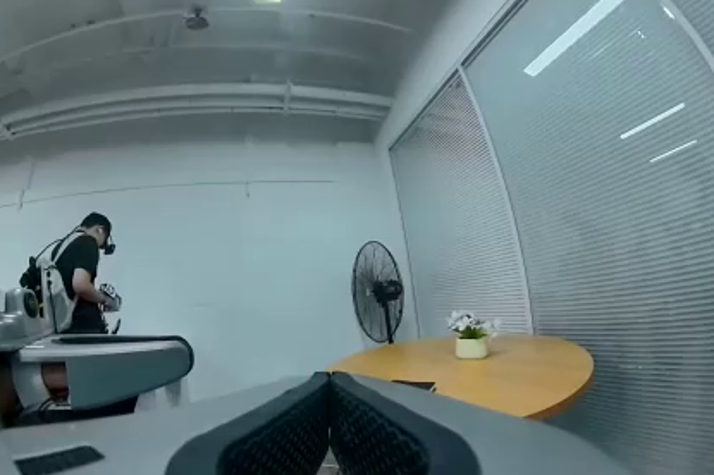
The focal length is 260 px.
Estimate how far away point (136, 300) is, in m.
1.936
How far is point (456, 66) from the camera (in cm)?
143.9
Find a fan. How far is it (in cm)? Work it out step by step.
Pixel: (377, 283)
Endpoints: (353, 292), (403, 292)
Apparent size = 403 - 353 = 50 px
True size ≈ 38.7 cm
Distance from the camera = focal length * true size / apparent size = 260 * 38.7 / 50 = 201.2 cm
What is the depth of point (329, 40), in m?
2.260
